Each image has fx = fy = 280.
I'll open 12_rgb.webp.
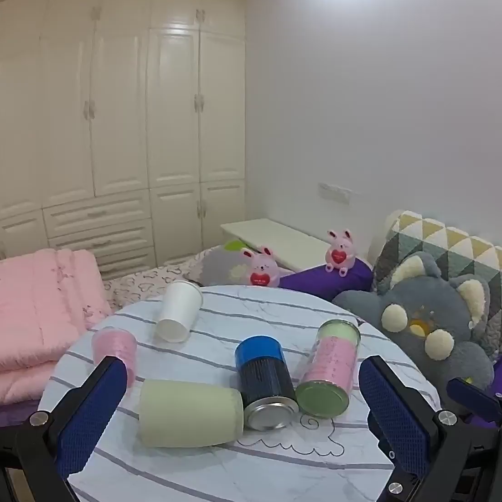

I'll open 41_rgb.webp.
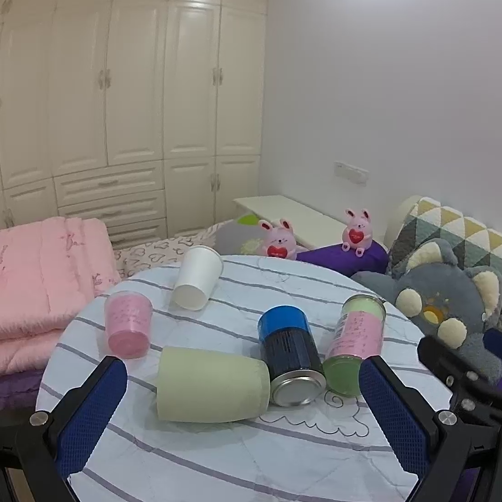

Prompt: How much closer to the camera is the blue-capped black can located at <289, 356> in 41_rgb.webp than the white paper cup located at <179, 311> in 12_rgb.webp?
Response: 15.6 centimetres

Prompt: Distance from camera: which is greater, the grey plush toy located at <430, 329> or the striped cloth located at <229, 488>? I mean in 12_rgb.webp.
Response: the grey plush toy

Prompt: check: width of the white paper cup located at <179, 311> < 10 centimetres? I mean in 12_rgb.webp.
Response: yes

